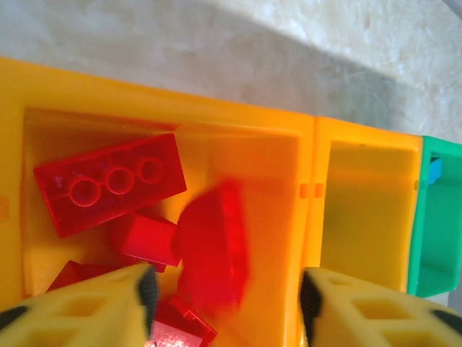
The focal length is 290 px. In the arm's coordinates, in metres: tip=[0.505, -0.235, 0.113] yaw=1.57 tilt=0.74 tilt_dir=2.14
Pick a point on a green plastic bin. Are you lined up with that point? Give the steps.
Green plastic bin: at (437, 231)
Where the gripper would land if lowered vertically: (155, 237)
Gap right in the picture ≈ 0.283 m
Gap up in the picture ≈ -0.036 m, ignoring height (the point only appears above the landing spot because of the viewpoint)
Picture right, in the arm's axes = (cos(yaw), sin(yaw)) = (cos(1.57), sin(1.57)) = (0.001, 1.000)
Picture up, in the arm's axes = (-sin(yaw), cos(yaw)) = (-1.000, 0.001)
Move = gap right · picture right + gap up · picture up = 0.283 · (0.001, 1.000) + (-0.036) · (-1.000, 0.001) = (0.036, 0.283) m
Goal = tip + move = (0.505, -0.235) + (0.036, 0.283) = (0.541, 0.048) m
Distance to move = √(0.036² + 0.283²) = 0.285 m
Lined up (within 0.02 m)? 0.285 ≥ 0.02, so no
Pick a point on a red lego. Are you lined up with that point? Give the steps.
Red lego: at (90, 188)
Where the gripper would land if lowered vertically: (155, 237)
Gap right in the picture ≈ -0.027 m
Gap up in the picture ≈ 0.025 m
Picture right, in the arm's axes = (cos(yaw), sin(yaw)) = (cos(1.57), sin(1.57)) = (0.001, 1.000)
Picture up, in the arm's axes = (-sin(yaw), cos(yaw)) = (-1.000, 0.001)
Move = gap right · picture right + gap up · picture up = -0.027 · (0.001, 1.000) + 0.025 · (-1.000, 0.001) = (-0.025, -0.027) m
Goal = tip + move = (0.505, -0.235) + (-0.025, -0.027) = (0.480, -0.262) m
Distance to move = √((-0.025)² + (-0.027)²) = 0.037 m
Lined up (within 0.02 m)? 0.037 ≥ 0.02, so no
